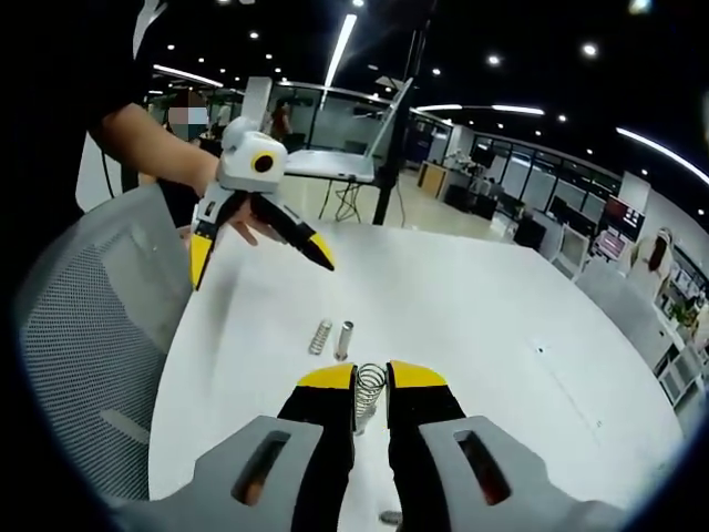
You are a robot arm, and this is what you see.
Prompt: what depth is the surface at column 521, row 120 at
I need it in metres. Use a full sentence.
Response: The range from the camera to the surface at column 521, row 120 is 3.767 metres.

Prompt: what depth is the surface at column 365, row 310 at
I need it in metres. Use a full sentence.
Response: The range from the camera to the surface at column 365, row 310 is 0.353 metres.

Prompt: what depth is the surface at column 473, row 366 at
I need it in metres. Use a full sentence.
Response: The range from the camera to the surface at column 473, row 366 is 0.289 metres.

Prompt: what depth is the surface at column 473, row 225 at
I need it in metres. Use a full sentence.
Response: The range from the camera to the surface at column 473, row 225 is 4.077 metres.

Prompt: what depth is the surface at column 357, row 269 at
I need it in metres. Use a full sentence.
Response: The range from the camera to the surface at column 357, row 269 is 0.448 metres.

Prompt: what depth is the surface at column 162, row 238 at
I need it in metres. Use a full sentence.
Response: The range from the camera to the surface at column 162, row 238 is 0.243 metres.

